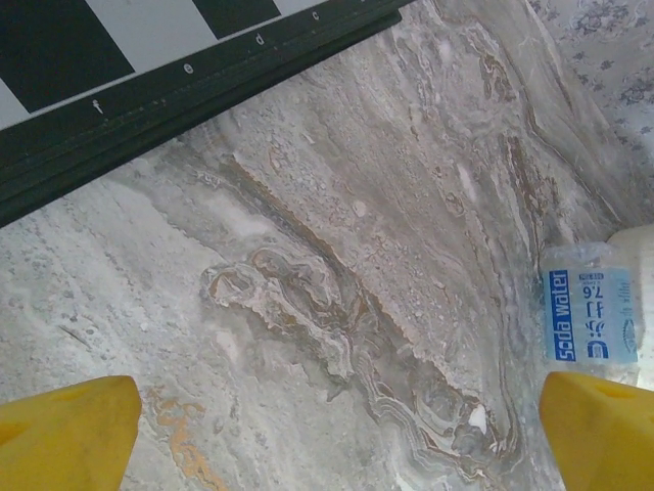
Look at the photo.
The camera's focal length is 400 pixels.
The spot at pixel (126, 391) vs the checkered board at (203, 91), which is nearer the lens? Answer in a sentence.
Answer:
In the depth comparison of the spot at pixel (126, 391) and the checkered board at (203, 91), the closer one is the spot at pixel (126, 391).
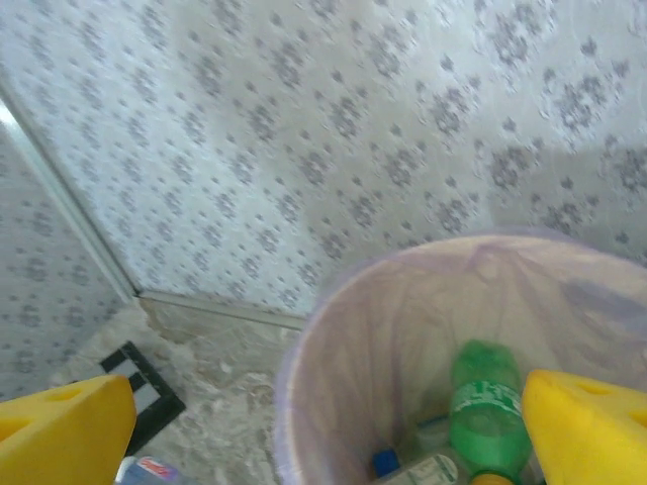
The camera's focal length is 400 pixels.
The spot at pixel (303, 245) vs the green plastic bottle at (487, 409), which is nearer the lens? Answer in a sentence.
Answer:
In the depth comparison of the spot at pixel (303, 245) and the green plastic bottle at (487, 409), the closer one is the green plastic bottle at (487, 409).
